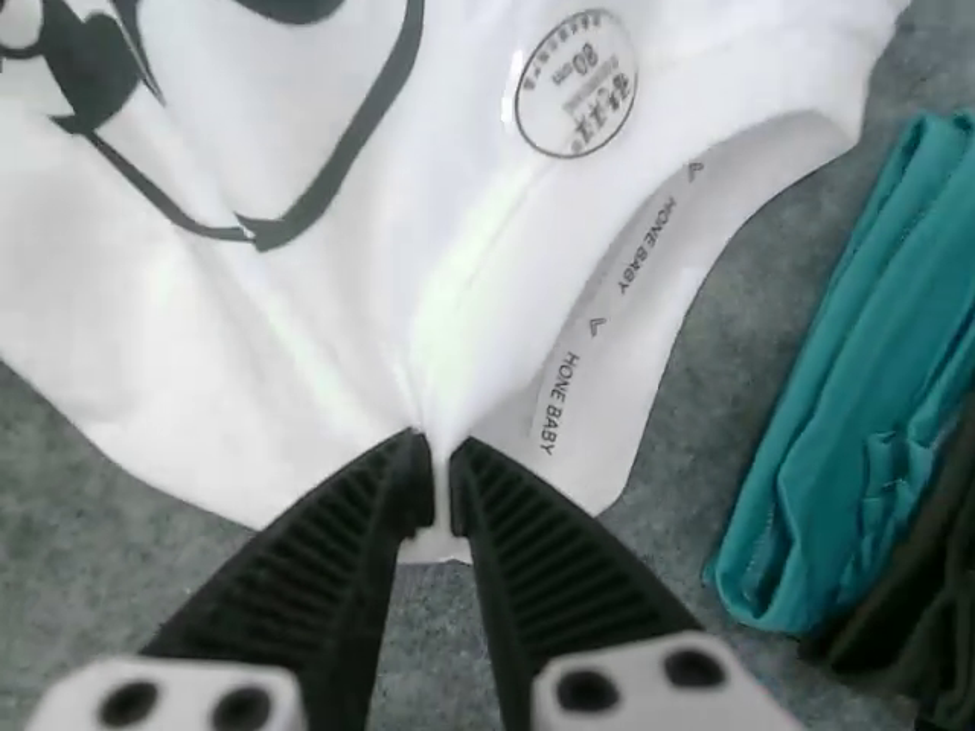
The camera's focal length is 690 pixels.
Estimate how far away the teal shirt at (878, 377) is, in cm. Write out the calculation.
Actual size: about 4.5 cm
Opposite edges: (804, 345), (956, 411)
Size in the image = sqrt((956 - 804)^2 + (411 - 345)^2) = 166 px
Depth = focal length * actual size / size in the image = 690 * 4.5 / 166 = 18.7 cm
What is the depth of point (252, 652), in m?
0.081
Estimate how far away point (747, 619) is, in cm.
18.7
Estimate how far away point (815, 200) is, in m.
0.188
